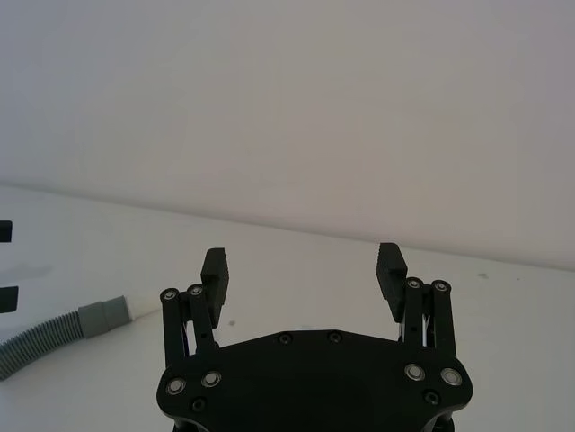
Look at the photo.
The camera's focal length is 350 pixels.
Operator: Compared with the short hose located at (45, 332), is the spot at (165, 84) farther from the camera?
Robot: yes
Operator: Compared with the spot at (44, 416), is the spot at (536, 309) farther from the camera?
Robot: yes
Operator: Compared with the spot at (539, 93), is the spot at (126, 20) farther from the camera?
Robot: yes
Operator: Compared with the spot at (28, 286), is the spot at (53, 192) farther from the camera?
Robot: yes
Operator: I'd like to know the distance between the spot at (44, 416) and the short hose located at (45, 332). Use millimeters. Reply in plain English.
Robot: Looks like 71 millimeters.
